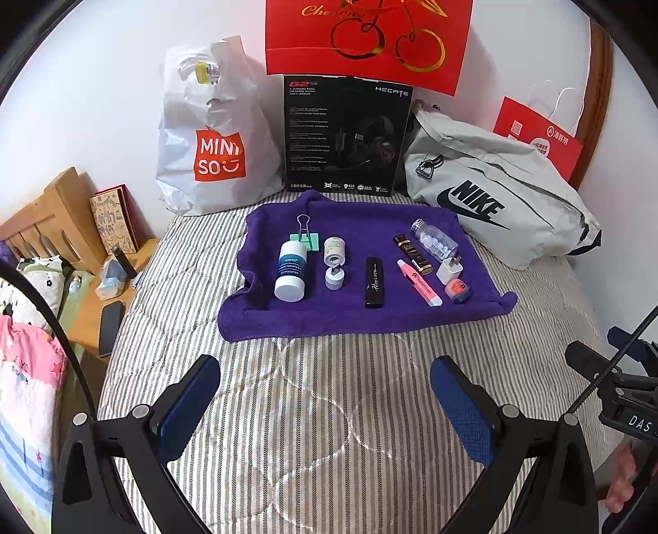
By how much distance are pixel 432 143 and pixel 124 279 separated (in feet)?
2.550

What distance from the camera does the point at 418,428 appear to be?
0.727 feet

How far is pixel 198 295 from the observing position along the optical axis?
12.52 inches

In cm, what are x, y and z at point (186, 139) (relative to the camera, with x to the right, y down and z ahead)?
(-21.9, -23.0, 30.5)

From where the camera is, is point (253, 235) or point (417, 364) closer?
point (417, 364)

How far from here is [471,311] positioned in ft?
0.905

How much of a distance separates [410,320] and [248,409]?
205 mm

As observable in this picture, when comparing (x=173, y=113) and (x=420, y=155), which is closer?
(x=173, y=113)

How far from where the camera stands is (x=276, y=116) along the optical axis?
0.369 meters

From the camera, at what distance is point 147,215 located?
595mm

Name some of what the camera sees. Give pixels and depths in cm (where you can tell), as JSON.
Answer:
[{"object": "clear pill bottle", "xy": [434, 240]}, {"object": "white charger plug", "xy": [449, 269], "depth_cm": 32.0}, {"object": "purple towel", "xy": [353, 316], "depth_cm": 26.8}, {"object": "round tin", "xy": [457, 289], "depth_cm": 30.9}, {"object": "white Miniso bag", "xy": [214, 135], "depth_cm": 29.6}, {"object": "green binder clip", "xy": [305, 238], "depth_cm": 35.9}]

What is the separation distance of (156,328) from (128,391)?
0.097m

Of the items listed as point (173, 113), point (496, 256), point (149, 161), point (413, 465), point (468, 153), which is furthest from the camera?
point (149, 161)

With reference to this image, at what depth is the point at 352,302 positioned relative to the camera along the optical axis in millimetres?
315

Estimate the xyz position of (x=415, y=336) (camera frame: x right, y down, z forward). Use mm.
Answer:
(110, 63, 292)

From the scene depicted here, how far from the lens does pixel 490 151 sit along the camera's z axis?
0.327m

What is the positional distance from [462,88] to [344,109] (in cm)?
27.9

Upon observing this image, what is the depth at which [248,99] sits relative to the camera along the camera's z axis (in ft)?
0.890
